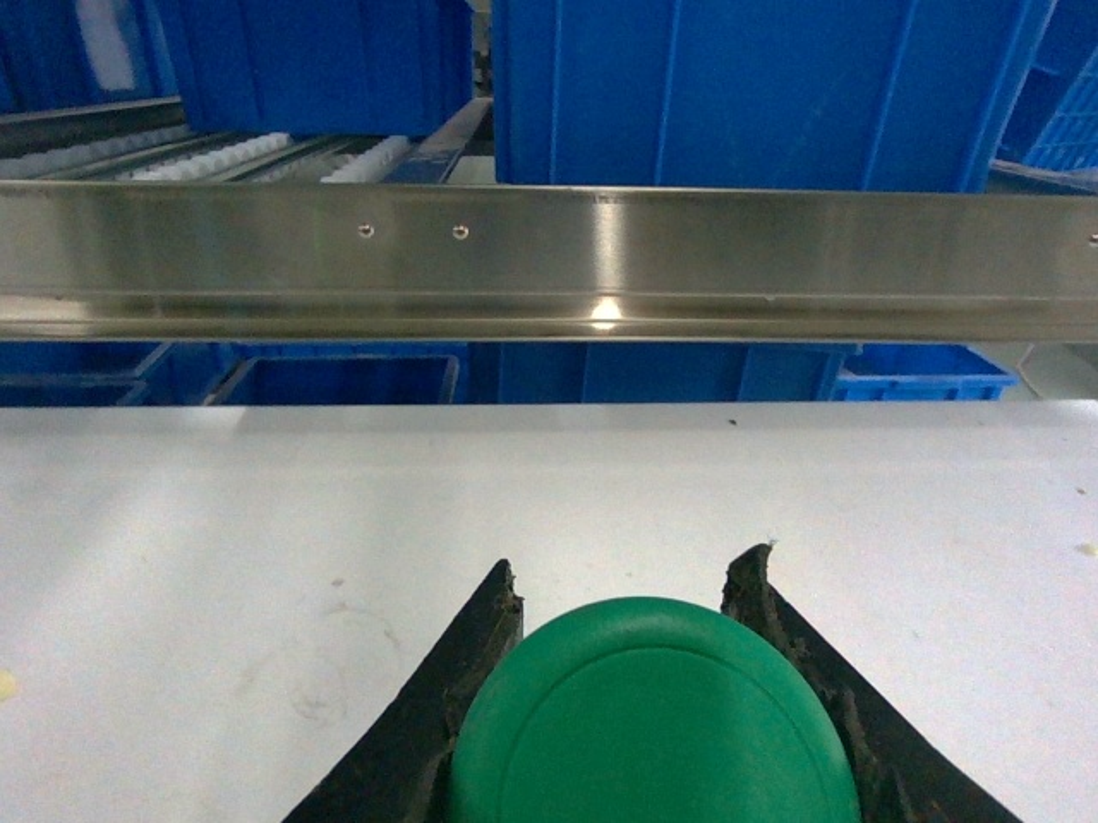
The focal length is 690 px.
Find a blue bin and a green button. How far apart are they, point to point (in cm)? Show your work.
Blue bin: at (882, 95), depth ≈ 40.3 cm
Green button: at (642, 710), depth ≈ 6.5 cm
Difference in the image plane ≈ 28.6 cm
Depth difference = 40.3 - 6.5 = 33.8 cm
Straight-line distance = √(difference in the image plane² + depth difference²) = √(28.6² + 33.8²) = 44.3 cm
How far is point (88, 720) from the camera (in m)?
0.33
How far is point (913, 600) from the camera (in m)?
0.40
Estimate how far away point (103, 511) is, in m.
0.43
